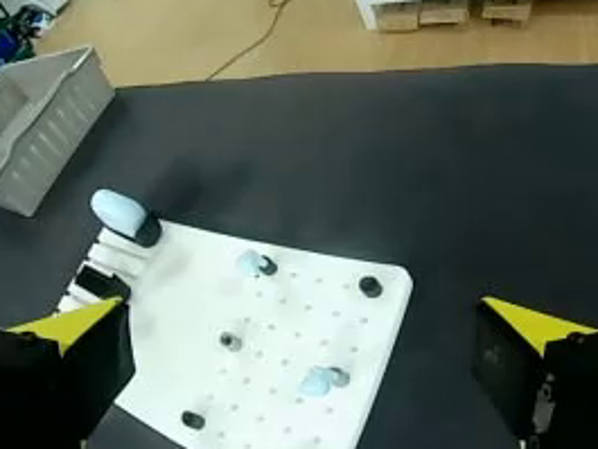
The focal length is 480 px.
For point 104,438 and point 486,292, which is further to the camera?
point 104,438

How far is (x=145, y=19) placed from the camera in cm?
275.8

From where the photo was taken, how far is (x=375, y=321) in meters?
0.286

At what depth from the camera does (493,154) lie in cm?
31.9

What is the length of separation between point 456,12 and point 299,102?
1358mm

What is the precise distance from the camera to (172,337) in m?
0.341

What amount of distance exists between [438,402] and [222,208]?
239 mm

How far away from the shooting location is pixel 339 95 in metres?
0.422

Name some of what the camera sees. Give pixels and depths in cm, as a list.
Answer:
- board [305, 292]: 31.7 cm

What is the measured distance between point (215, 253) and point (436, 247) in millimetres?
167

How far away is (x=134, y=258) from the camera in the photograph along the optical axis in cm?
40.3

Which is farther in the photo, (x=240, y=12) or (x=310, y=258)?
(x=240, y=12)

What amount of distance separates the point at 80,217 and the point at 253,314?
0.270m

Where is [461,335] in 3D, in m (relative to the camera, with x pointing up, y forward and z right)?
(-0.067, 0.265, 0.093)

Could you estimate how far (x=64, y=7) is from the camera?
389.2 cm

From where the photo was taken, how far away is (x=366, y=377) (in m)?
0.268

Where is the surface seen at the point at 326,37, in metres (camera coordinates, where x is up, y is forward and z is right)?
(0.755, 1.827, 0.107)

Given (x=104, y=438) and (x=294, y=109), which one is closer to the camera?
(x=104, y=438)
